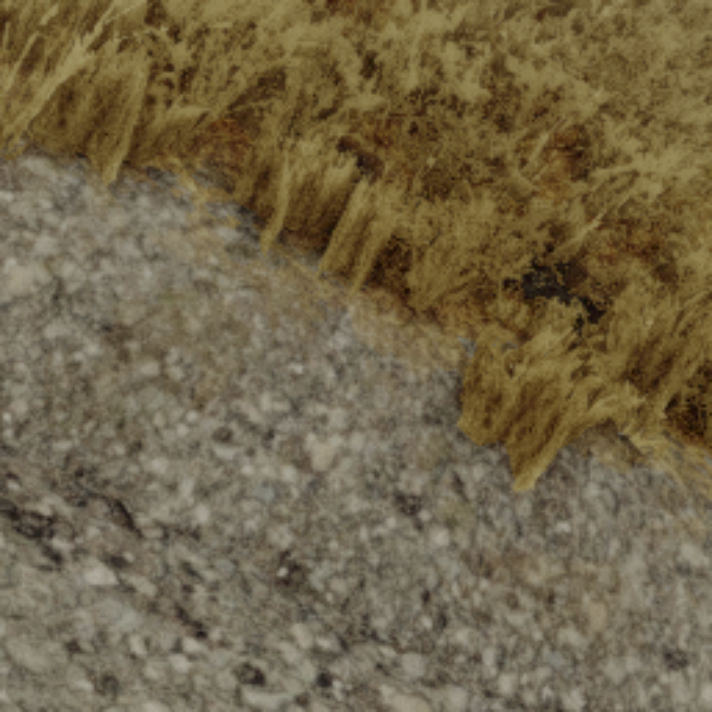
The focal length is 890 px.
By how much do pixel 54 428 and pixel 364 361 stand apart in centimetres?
97

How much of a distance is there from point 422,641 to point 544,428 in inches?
29.4

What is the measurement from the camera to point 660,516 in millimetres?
3119

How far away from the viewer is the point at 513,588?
2.77 m

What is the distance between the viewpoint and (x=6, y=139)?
8.93 feet

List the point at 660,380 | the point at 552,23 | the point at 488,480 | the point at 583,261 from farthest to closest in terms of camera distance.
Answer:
the point at 552,23
the point at 583,261
the point at 660,380
the point at 488,480

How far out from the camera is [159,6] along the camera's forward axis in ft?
11.6

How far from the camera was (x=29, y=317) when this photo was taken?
98.6 inches

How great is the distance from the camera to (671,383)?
11.5ft

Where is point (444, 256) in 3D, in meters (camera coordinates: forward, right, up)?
(3.09, 0.32, 0.36)

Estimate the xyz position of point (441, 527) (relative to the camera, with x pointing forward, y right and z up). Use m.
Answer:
(2.74, 0.26, -0.50)

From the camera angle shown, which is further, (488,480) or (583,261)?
(583,261)

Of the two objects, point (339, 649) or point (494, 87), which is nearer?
point (339, 649)

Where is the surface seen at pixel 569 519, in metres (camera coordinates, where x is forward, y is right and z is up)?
(2.93, 0.70, -0.51)

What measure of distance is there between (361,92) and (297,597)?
2.24m

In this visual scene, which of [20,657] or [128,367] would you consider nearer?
[20,657]

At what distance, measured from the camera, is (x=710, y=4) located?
14.9 feet

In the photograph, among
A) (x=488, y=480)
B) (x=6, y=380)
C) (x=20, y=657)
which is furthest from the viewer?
(x=488, y=480)

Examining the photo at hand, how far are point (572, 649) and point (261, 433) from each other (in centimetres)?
114

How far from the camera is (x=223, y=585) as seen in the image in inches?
95.0

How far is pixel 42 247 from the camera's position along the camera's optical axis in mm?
2582

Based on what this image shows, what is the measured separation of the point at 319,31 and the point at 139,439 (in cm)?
174

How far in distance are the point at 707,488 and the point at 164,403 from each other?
2052 mm
